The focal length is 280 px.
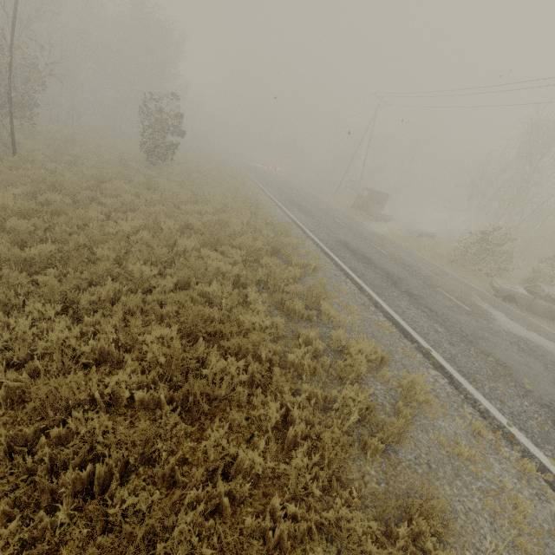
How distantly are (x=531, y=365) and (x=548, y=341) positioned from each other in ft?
9.95

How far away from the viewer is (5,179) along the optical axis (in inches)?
373

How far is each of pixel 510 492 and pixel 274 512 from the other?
342 centimetres

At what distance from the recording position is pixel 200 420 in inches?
155

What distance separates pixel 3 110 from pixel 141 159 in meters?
7.87

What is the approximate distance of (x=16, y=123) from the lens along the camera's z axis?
20422mm

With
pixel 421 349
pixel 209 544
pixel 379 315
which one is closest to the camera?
pixel 209 544

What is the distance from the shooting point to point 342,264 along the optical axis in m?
10.9

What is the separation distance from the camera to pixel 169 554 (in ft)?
8.66

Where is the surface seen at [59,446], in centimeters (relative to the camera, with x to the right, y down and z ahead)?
(-228, 176, 290)

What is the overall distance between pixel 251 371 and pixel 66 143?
22.8 meters

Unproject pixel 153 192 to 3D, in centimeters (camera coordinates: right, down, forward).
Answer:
(-615, -421, 1382)

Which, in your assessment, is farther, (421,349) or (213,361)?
(421,349)

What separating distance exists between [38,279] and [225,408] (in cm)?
433

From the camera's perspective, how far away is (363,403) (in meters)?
4.38

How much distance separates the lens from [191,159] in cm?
2838

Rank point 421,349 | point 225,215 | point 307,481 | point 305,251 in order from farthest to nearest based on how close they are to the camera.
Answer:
point 225,215 → point 305,251 → point 421,349 → point 307,481

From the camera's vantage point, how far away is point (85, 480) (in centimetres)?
287

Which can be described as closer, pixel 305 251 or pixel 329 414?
pixel 329 414

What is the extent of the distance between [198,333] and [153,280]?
2.10 meters

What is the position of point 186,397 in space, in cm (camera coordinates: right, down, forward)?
(-131, 173, 400)

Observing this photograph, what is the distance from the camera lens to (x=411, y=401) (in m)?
5.09

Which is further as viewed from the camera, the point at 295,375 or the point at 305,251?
the point at 305,251
